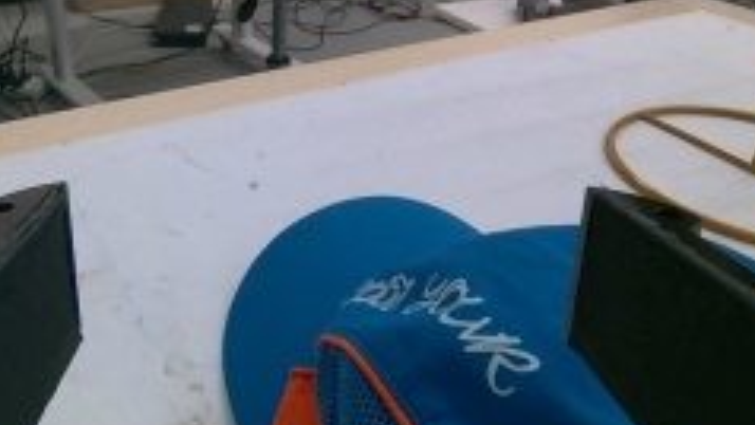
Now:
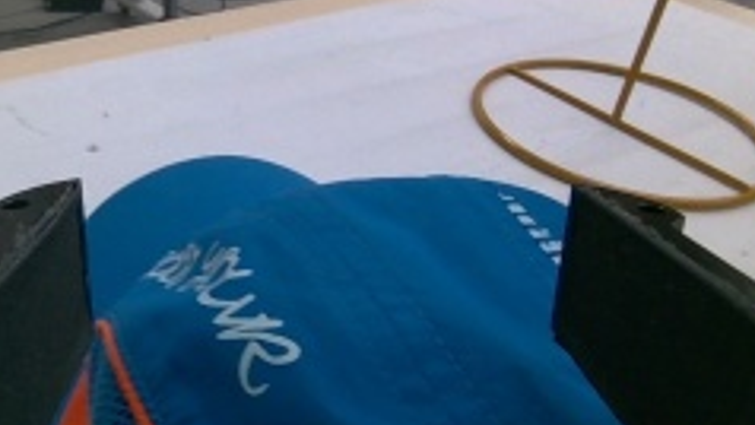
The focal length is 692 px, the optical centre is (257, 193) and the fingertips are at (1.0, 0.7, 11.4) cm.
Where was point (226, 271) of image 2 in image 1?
[459, 298]
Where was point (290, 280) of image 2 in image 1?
[519, 307]
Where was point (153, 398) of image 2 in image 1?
[406, 397]
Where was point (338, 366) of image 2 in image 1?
[573, 375]
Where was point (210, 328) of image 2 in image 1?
[457, 343]
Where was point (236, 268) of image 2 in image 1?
[468, 295]
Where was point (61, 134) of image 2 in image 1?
[224, 172]
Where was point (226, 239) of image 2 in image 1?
[447, 272]
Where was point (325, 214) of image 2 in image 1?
[537, 254]
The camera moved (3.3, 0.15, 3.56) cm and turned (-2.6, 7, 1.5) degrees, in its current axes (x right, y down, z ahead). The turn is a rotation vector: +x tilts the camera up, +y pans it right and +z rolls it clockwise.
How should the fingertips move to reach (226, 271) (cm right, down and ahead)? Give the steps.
Same point in image 1: (459, 298)
Lens distortion: small
With the camera's turn undone = (459, 298) rotated by (2.6, -7, -1.5) degrees = (371, 260)
Shift in x = 371 - 226 = 145 px
Pixels from centre = 371 - 257 = 114 px
Depth = (focal length × move right - pixels from centre × move ahead) / shift = (692 × 3.3 - 114 × 3.56) / 145 = (2283.6 - 405.84) / 145 = 1877.76 / 145 = 13.0 cm
Right of the camera = (x - centre x) × depth / focal length = (226 - 257) × 13.0 / 692 = -0.6 cm
Down from the camera = (y - centre y) × depth / focal length = (271 - 193) × 13.0 / 692 = 1.5 cm
From the fingertips = (right, down, depth) - fingertips = (-0.6, 1.5, 13.0) - (1.0, 0.7, 11.4) = (-1.6, 0.8, 1.6) cm
Between the fingers? maybe
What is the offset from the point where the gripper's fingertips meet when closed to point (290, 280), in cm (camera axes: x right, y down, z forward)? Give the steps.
Same point in image 1: (519, 307)
Lens distortion: small
With the camera's turn undone = (519, 307) rotated by (2.6, -7, -1.5) degrees = (427, 266)
Shift in x = 427 - 290 = 137 px
Pixels from centre = 427 - 257 = 170 px
Depth = (focal length × move right - pixels from centre × move ahead) / shift = (692 × 3.3 - 170 × 3.56) / 137 = (2283.6 - 605.2) / 137 = 1678.4 / 137 = 12.3 cm
Right of the camera = (x - centre x) × depth / focal length = (290 - 257) × 12.3 / 692 = 0.6 cm
Down from the camera = (y - centre y) × depth / focal length = (280 - 193) × 12.3 / 692 = 1.5 cm
From the fingertips = (right, down, depth) - fingertips = (0.6, 1.5, 12.3) - (1.0, 0.7, 11.4) = (-0.4, 0.8, 0.9) cm
Between the fingers? maybe
